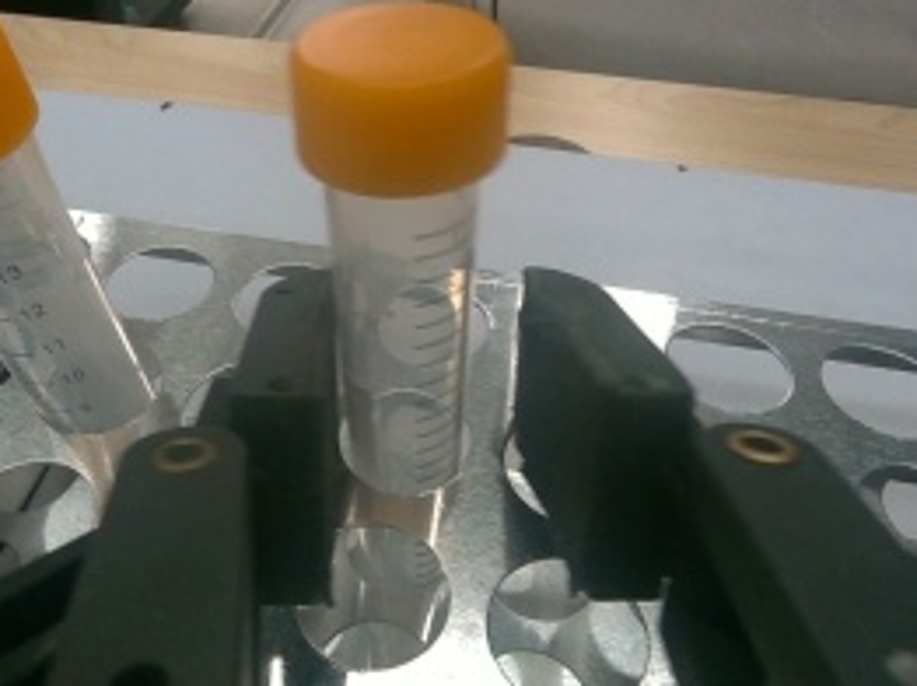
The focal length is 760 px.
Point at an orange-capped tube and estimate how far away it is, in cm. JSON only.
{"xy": [397, 64], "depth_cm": 6.3}
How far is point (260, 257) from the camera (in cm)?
13.5
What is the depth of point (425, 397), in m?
0.09
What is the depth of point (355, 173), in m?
0.07
